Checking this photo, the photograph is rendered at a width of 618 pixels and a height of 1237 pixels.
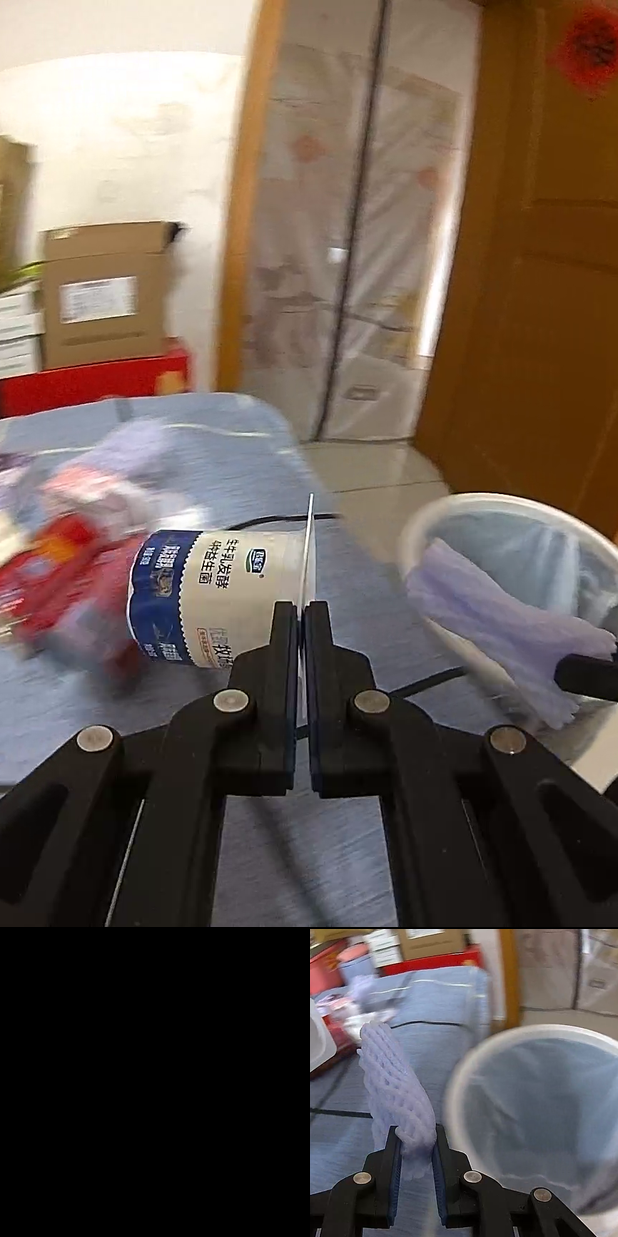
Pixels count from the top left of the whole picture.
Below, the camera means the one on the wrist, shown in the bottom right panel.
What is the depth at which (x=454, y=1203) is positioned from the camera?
0.231 ft

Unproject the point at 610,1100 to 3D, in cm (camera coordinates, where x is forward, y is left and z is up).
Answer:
(25.5, -19.5, -2.3)

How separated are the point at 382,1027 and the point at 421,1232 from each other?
0.504 ft

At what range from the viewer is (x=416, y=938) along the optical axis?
2.382 feet

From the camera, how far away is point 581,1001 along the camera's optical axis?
1.239m

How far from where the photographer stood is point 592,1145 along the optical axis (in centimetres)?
28.2

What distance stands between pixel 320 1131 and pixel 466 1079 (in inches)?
6.24

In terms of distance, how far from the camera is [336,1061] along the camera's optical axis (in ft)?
0.916

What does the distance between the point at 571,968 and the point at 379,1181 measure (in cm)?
141.0

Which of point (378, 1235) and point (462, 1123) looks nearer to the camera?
point (378, 1235)

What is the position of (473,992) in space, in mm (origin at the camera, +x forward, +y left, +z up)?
(418, -23, 172)

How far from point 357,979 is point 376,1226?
34.0 centimetres

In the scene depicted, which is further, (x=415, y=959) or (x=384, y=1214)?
(x=415, y=959)

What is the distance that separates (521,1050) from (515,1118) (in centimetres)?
10.2

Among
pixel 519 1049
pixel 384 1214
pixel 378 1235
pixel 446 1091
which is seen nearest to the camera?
pixel 384 1214

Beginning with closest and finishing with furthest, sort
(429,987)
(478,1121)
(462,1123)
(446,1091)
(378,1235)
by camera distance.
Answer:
(378,1235), (462,1123), (446,1091), (478,1121), (429,987)

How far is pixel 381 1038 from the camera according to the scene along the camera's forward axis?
15.0 centimetres

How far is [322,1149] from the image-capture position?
17.7 cm

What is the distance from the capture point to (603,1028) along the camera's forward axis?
115.5cm

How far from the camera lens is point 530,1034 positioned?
0.923 ft

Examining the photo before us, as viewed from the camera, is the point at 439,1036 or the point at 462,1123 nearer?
the point at 462,1123

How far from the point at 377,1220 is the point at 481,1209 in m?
0.033

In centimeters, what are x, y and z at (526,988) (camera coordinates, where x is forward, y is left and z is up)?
(126.1, -40.1, 55.4)
